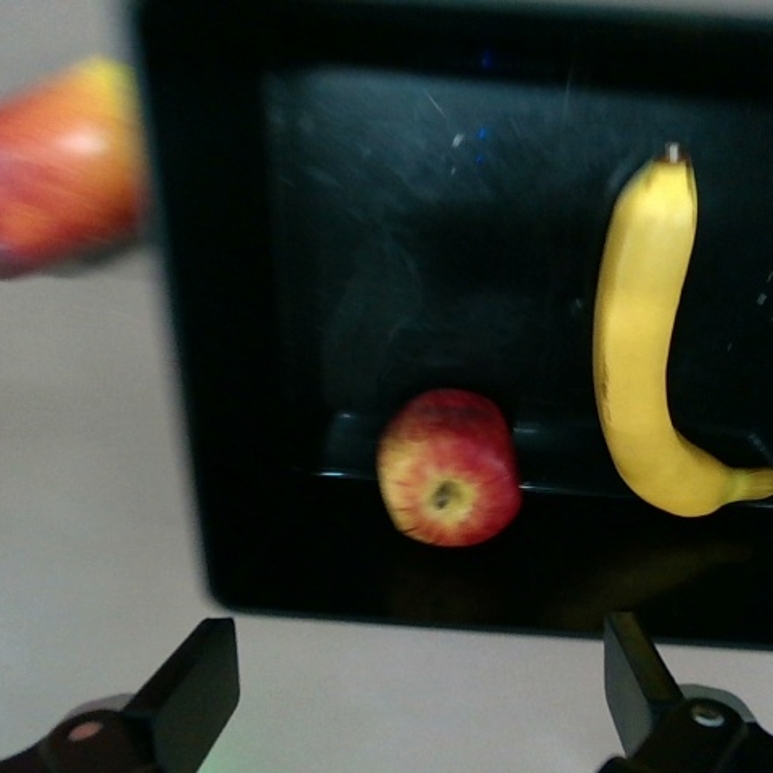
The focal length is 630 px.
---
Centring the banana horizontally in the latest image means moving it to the left.
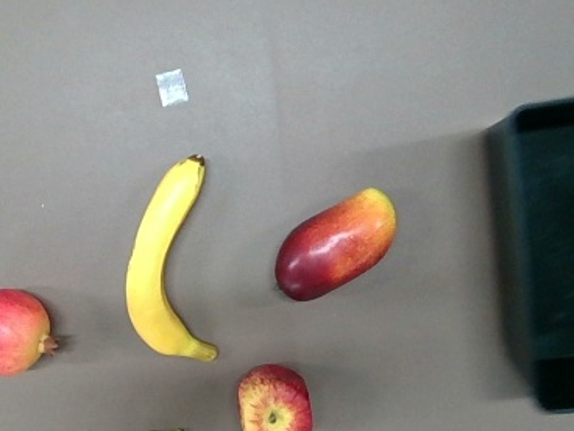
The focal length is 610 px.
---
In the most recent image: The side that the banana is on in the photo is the left.
